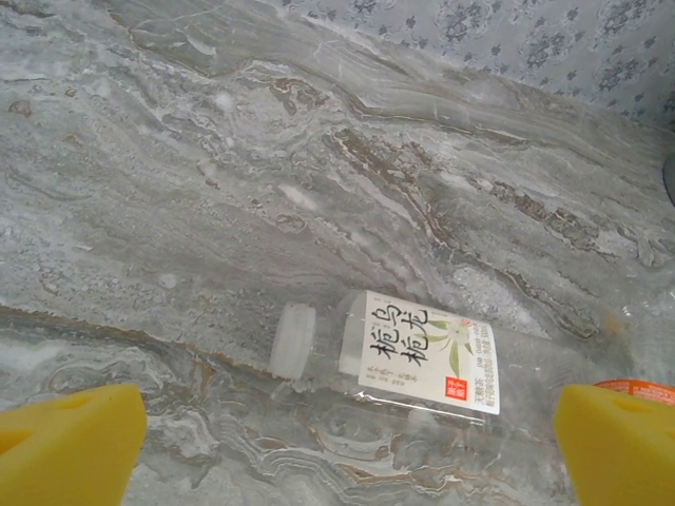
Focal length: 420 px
Measured horizontally, which is nearer the left border of the photo: the white label at (427,353) or the orange label at (657,392)?
The white label
After trading the spots of the white label at (427,353) and the orange label at (657,392), which way would the white label at (427,353) have moved in the picture, right or left?
Right
